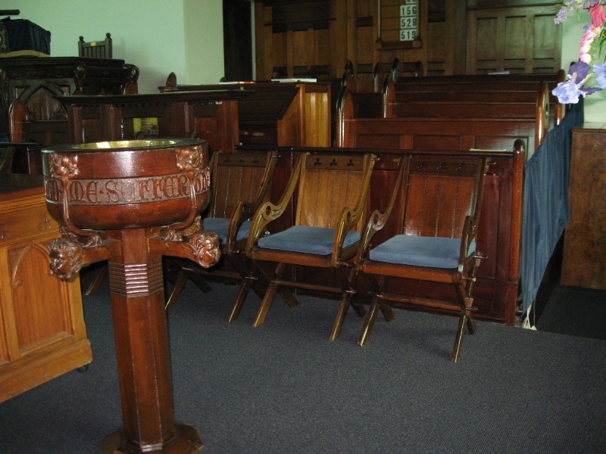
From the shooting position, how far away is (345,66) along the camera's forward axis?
29.5 feet

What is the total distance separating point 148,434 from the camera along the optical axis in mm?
2162

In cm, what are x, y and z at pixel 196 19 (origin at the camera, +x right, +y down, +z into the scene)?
(-130, -254, 795)

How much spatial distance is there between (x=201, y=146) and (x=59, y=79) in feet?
18.6

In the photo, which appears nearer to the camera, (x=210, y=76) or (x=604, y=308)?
(x=604, y=308)

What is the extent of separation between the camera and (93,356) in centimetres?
332

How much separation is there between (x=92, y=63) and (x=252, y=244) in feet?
15.0

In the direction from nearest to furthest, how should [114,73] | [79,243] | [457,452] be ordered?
[79,243] < [457,452] < [114,73]

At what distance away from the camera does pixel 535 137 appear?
14.1ft

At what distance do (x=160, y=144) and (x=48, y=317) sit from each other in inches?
49.0

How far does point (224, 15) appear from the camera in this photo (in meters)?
9.75

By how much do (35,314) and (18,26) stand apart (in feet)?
19.7

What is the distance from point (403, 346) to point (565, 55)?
20.1 feet

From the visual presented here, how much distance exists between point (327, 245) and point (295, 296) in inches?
33.0

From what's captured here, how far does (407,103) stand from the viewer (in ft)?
20.9

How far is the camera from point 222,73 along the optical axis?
8.42 m

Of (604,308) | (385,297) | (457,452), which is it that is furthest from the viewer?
(604,308)

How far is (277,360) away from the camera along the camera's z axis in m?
3.22

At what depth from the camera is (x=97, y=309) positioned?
4.02m

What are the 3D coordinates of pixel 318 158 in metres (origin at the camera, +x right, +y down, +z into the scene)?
(0.09, -0.41, 3.93)

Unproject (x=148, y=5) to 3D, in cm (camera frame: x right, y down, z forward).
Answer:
(-187, -269, 790)

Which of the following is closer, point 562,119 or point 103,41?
point 562,119
